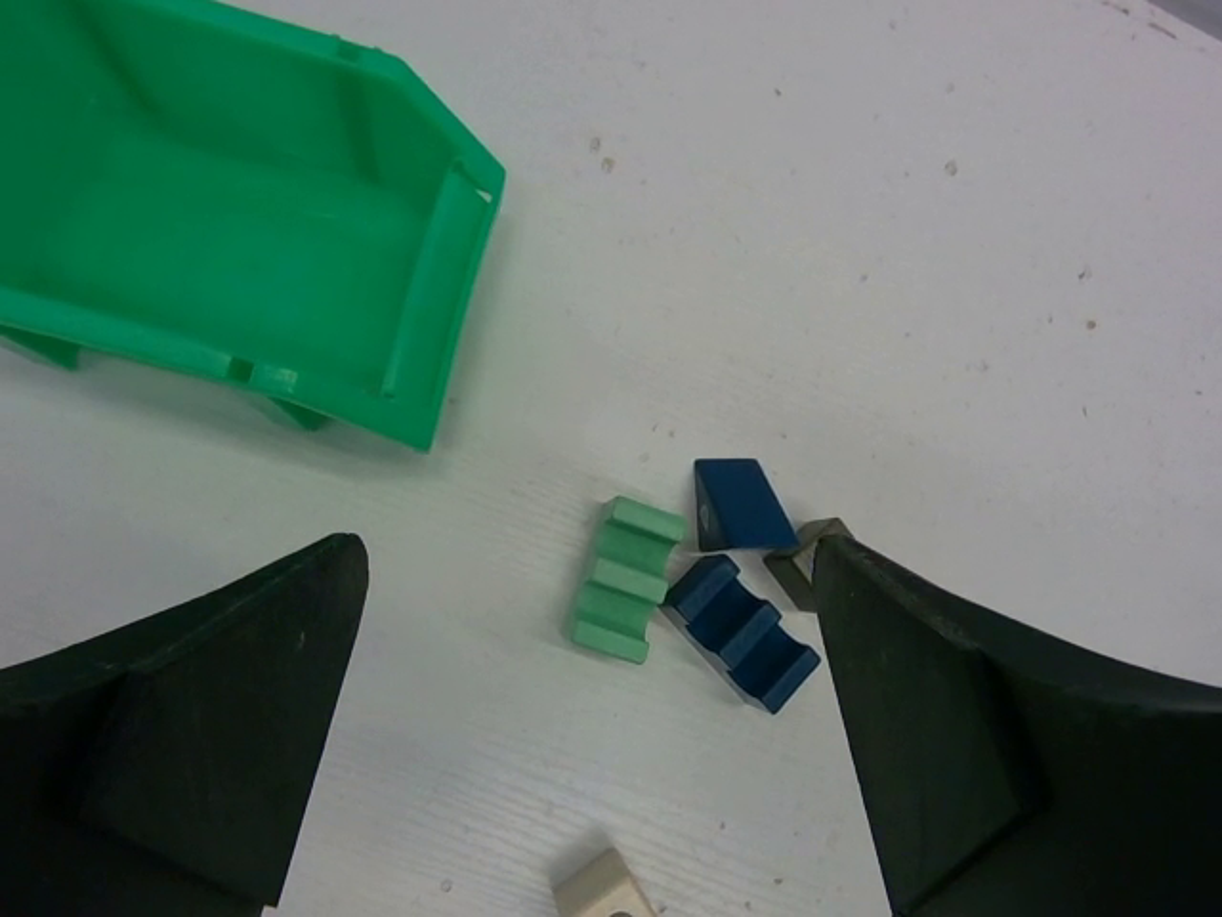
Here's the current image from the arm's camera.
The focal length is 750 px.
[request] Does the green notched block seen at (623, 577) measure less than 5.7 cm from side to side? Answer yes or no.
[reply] Yes.
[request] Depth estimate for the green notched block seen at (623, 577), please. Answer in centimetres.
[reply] 28.6
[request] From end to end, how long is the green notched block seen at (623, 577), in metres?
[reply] 0.058
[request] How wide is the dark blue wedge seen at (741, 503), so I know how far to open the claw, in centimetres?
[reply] 3.5
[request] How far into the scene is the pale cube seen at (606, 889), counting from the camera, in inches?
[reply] 10.6
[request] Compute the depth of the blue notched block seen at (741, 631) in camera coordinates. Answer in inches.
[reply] 11.5
